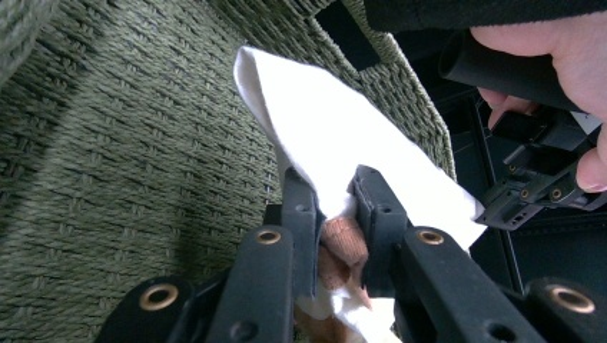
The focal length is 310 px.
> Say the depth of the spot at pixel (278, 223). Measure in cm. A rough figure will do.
9cm
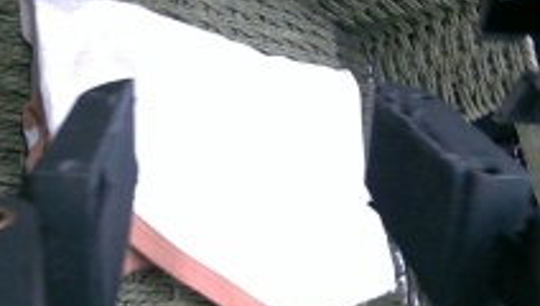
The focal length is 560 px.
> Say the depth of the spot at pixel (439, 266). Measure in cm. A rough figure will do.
8cm
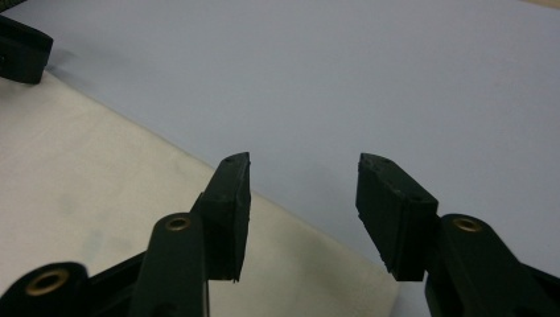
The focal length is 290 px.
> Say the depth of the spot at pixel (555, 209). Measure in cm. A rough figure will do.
14cm
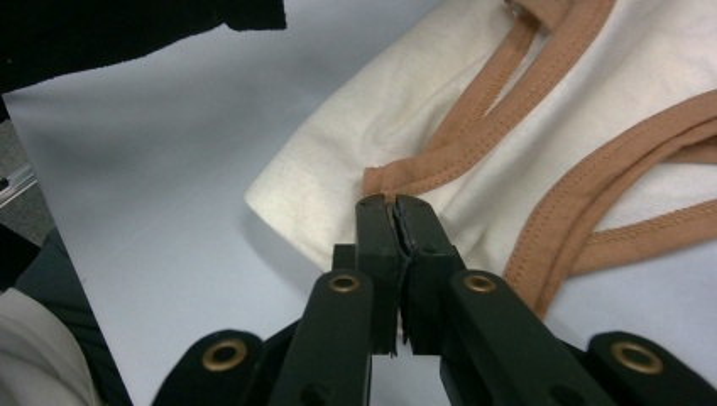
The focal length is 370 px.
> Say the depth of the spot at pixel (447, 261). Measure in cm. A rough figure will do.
8cm
